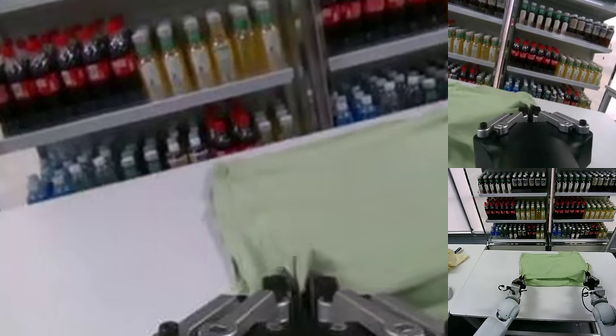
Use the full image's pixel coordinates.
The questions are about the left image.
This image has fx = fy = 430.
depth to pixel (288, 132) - 1.35 m
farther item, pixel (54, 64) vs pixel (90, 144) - pixel (90, 144)
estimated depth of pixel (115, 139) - 1.51 m
